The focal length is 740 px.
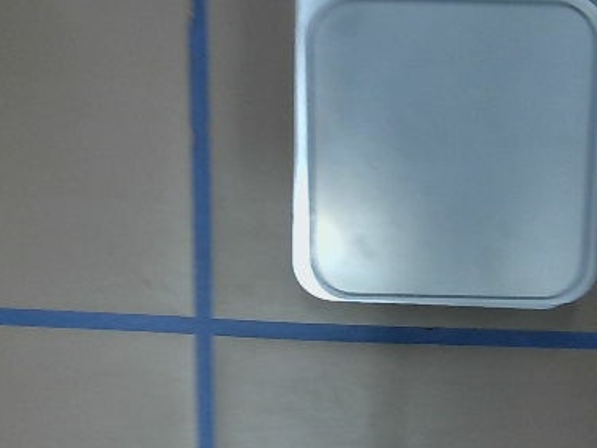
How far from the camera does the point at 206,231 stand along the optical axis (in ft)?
1.327

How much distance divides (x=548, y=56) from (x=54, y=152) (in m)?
0.256

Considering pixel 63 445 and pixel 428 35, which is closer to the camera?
pixel 428 35

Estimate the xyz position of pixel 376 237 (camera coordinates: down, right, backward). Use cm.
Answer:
(0.7, 3.9, -37.0)

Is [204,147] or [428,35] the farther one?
[204,147]

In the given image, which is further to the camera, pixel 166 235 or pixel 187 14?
pixel 166 235

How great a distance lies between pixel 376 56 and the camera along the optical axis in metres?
0.351

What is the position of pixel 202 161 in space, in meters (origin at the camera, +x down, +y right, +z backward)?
(-0.033, -0.051, -0.397)

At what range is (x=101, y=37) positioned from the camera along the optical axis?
38.4 centimetres

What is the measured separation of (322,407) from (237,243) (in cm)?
10.8

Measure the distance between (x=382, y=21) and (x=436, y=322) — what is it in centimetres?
16.9

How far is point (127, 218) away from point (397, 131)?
0.154 m

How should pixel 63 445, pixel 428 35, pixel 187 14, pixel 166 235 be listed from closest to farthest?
pixel 428 35
pixel 187 14
pixel 166 235
pixel 63 445

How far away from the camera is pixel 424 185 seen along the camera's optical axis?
0.364 metres

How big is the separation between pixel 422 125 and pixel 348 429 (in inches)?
7.27

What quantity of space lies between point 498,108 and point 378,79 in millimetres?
60

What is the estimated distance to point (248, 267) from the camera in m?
0.409

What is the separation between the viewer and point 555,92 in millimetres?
356

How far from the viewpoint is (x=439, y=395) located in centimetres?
42.2

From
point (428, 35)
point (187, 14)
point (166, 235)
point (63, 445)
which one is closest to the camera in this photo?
point (428, 35)

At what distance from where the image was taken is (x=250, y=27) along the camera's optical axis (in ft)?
1.253

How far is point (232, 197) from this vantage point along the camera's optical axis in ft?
1.314

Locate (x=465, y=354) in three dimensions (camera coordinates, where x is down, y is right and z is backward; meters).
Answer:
(0.074, 0.095, -0.417)
